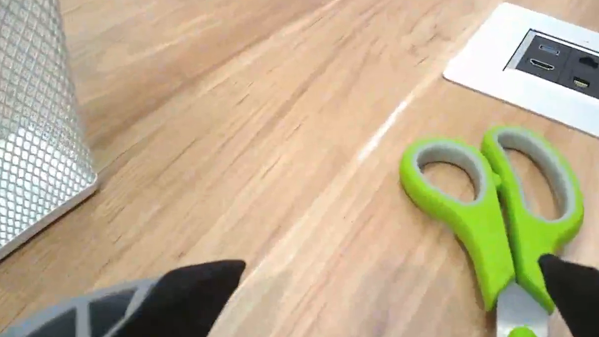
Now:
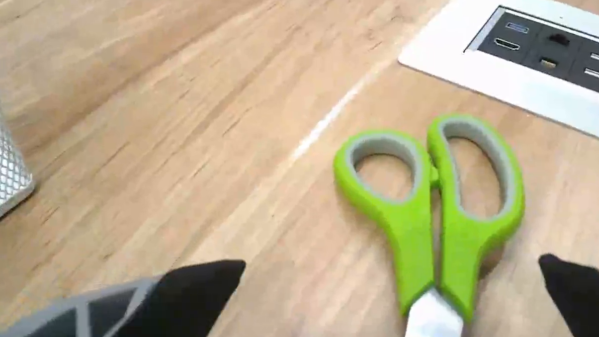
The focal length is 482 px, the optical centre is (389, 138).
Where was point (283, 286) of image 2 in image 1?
[363, 280]
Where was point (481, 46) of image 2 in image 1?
[518, 66]
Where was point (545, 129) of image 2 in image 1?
[585, 142]
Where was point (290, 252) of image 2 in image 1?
[366, 249]
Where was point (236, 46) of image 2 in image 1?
[287, 56]
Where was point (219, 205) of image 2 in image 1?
[291, 205]
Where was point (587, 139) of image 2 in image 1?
out of view
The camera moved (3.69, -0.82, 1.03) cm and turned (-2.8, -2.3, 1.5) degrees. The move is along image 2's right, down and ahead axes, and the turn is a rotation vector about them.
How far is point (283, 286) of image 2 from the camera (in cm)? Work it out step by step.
Same point in image 1: (363, 280)
Lens distortion: small
Corrected for the turn = (363, 280) rotated by (2.8, 2.3, -1.5) degrees = (386, 255)
Disparity in x = 386 - 283 = 103 px
Pixels from centre = 386 - 389 = -3 px
Depth = (focal length · move right - pixels from centre · move ahead) / disparity = (482 · 3.69 - (-3) · 1.03) / 103 = (1778.58 - (-3.09)) / 103 = 1781.67 / 103 = 17.3 cm
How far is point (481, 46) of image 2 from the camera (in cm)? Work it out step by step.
Same point in image 1: (518, 66)
Lens distortion: small
Corrected for the turn = (518, 66) rotated by (2.8, 2.3, -1.5) degrees = (538, 37)
Disparity in x = 538 - 481 = 57 px
Pixels from centre = 538 - 389 = 149 px
Depth = (focal length · move right - pixels from centre · move ahead) / disparity = (482 · 3.69 - 149 · 1.03) / 57 = (1778.58 - 153.47) / 57 = 1625.11 / 57 = 28.5 cm
